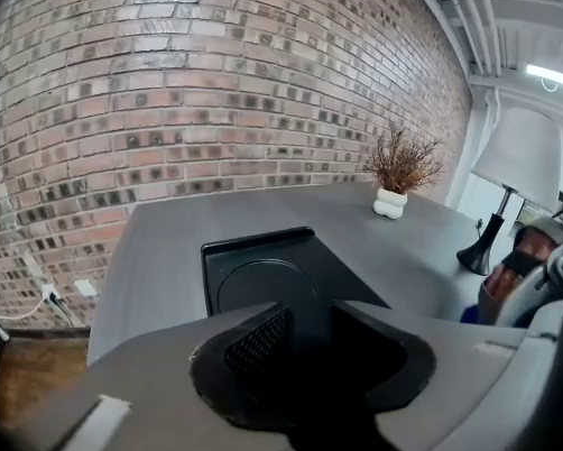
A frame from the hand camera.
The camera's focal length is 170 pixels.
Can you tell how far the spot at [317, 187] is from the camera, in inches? That's 25.4 inches.
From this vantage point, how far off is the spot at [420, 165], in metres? The depth is 0.340 metres.
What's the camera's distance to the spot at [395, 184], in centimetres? The camera is 39.7 centimetres from the spot at [395, 184].
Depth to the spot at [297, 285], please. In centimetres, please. Somewhere near 13.4 centimetres.
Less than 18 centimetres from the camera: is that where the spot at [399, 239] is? no
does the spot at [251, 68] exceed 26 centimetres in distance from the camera yes
